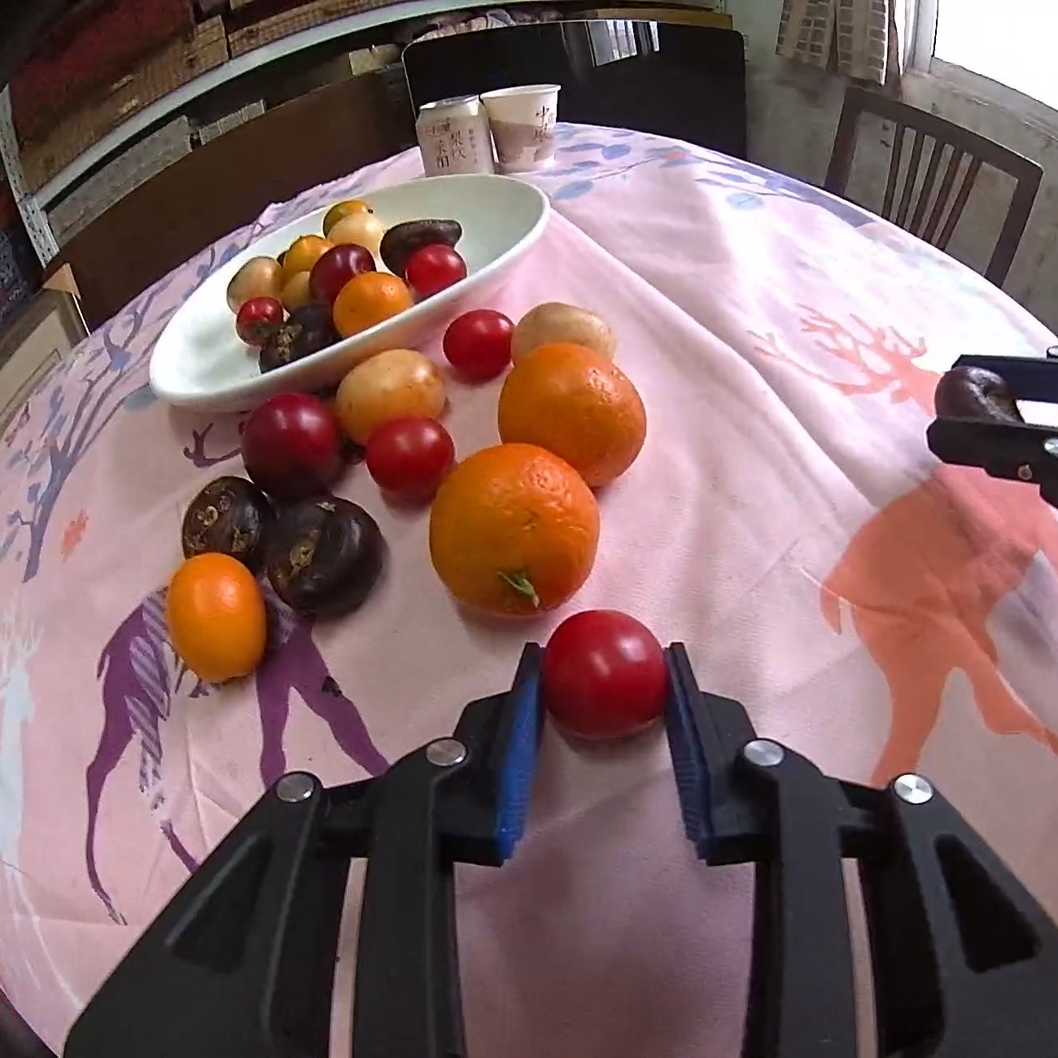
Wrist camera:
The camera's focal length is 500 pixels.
Operator: Which appears later when sweeping across the photo from left to right, the dark fruit at column 966, row 391 or the red tomato at column 605, row 678? Return JSON.
Robot: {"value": "the dark fruit"}
Operator: Someone behind the camera has a finger on the dark fruit at column 966, row 391. Should I tell them to slide it right or left to reach the red tomato at column 605, row 678? Return JSON.
Robot: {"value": "left"}
Operator: If the image is covered over from the top downward, is the red tomato at column 605, row 678 hidden before the dark fruit at column 966, row 391? Return JSON.
Robot: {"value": "no"}
